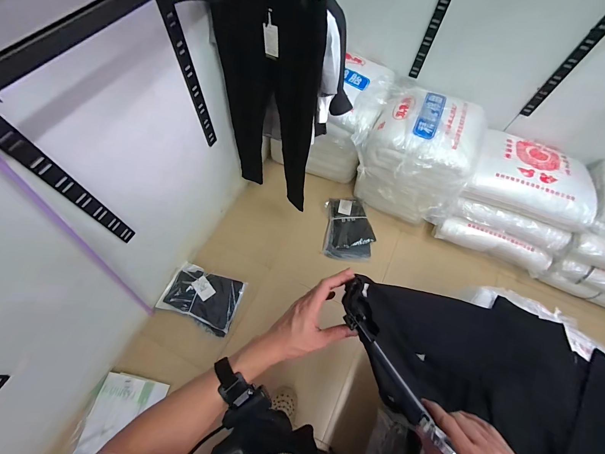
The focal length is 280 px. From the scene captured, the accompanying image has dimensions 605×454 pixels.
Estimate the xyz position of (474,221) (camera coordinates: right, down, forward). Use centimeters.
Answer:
(98.8, -3.4, 161.5)

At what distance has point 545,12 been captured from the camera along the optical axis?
127.4 centimetres

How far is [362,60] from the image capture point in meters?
1.600

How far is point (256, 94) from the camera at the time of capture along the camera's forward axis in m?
1.202

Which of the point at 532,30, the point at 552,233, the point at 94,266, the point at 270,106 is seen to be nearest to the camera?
the point at 94,266

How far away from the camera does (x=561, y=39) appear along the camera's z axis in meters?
1.289

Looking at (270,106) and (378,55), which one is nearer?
(270,106)

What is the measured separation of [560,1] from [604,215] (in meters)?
0.999

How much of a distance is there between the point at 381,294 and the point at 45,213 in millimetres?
986

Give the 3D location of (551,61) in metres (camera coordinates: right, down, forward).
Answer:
(1.201, -0.797, 1.356)

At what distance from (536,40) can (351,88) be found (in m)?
0.894

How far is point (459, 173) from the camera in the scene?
4.450ft

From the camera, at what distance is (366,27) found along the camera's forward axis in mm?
1552

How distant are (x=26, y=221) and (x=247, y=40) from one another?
87.5 centimetres

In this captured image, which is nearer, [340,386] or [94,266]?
[94,266]

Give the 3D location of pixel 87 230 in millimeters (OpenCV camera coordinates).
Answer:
(-711, 11, 929)

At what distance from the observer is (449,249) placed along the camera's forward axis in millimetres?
1758

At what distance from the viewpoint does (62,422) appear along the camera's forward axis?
1.180 metres

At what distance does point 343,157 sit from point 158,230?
45.08 inches

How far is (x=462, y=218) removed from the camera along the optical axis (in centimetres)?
163.3

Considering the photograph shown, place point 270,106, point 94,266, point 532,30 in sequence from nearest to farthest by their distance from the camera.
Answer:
point 94,266 < point 270,106 < point 532,30

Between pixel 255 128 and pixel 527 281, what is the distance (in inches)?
72.33

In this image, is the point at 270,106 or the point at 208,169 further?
the point at 208,169
